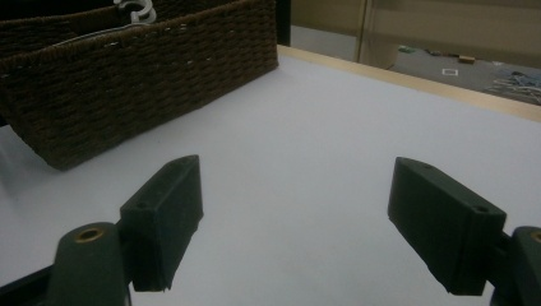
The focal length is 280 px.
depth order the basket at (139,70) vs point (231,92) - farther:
Point (231,92)
